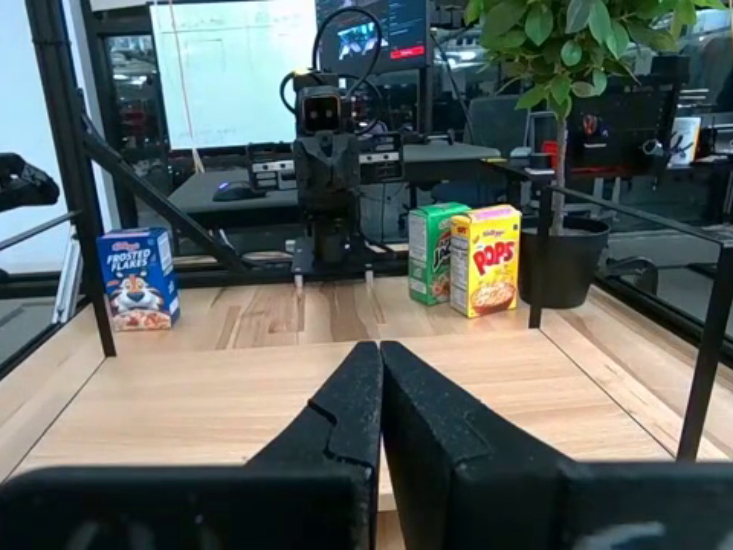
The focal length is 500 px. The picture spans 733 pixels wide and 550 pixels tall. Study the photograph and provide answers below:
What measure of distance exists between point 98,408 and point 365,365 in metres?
0.355

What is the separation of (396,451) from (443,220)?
56.0 cm

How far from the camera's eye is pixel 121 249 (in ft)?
1.888

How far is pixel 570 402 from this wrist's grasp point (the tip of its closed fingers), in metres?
0.372

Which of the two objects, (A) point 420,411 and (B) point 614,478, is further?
(A) point 420,411

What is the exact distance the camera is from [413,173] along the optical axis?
1.159 meters

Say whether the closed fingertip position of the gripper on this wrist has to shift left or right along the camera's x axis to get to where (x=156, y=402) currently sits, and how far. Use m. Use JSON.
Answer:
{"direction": "left", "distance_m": 0.166}

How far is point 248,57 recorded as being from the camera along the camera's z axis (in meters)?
3.305

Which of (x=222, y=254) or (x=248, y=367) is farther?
(x=222, y=254)

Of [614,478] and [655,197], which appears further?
[655,197]

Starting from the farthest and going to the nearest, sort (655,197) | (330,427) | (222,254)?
(655,197) → (222,254) → (330,427)

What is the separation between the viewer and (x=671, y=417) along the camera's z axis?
423mm

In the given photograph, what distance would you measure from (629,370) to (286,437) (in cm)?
51.2

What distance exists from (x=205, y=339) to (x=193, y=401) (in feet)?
0.711

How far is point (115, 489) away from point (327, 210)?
718 mm

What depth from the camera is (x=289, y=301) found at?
0.694m

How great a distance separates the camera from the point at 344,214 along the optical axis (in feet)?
2.481

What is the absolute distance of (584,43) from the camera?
1.607ft

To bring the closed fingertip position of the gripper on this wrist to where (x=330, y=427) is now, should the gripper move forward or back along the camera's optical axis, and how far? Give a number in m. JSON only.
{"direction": "back", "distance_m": 0.043}

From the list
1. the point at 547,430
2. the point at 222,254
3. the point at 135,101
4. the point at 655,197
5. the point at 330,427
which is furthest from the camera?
the point at 655,197

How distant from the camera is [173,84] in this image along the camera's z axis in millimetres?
3323

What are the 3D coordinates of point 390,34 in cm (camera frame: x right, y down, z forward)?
(5.5, -58.3, 120.5)

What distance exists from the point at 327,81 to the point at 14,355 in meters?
0.499

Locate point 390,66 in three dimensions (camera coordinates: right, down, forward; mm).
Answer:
(56, -515, 1229)

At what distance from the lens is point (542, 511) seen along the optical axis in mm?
40

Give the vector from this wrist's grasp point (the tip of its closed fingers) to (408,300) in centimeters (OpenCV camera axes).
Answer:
(5.3, 1.6, 58.1)

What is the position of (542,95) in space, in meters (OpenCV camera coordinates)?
(0.190, -0.194, 0.547)
